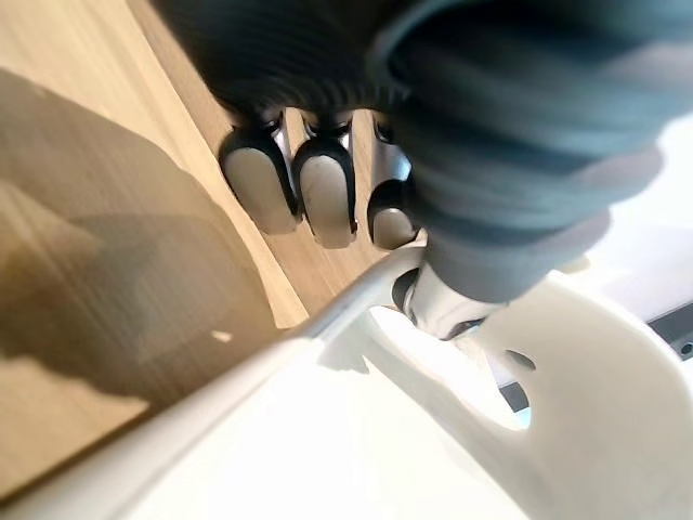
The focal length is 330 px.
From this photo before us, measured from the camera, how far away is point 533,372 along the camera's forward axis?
10.8 cm

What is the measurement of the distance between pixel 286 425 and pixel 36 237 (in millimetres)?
73

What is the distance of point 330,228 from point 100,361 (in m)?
0.077

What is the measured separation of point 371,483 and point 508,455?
0.063m

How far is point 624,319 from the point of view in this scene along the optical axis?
80 millimetres

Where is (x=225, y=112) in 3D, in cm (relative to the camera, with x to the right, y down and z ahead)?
(-3.1, -3.8, 7.9)

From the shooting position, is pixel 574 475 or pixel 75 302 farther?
pixel 574 475

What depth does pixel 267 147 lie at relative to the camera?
92 mm

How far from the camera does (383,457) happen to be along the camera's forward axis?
0.107 meters

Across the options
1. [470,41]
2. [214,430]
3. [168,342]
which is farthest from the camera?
[168,342]

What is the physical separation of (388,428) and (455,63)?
0.361ft

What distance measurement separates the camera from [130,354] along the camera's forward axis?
8.3cm

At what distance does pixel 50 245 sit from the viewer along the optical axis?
7.3 centimetres

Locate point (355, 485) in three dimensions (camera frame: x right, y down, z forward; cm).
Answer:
(0.0, 6.6, 9.8)

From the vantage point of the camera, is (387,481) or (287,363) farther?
(387,481)

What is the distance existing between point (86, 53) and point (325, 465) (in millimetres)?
129

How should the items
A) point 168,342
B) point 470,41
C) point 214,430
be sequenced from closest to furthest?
point 470,41
point 214,430
point 168,342

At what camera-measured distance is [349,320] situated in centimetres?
7.9

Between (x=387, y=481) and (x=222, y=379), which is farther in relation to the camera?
(x=387, y=481)

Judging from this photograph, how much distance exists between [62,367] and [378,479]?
0.091 metres

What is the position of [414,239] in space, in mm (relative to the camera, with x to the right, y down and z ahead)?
(17, -8, 92)

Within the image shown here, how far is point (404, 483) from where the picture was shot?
0.359 feet

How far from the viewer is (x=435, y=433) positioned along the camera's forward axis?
0.412 ft
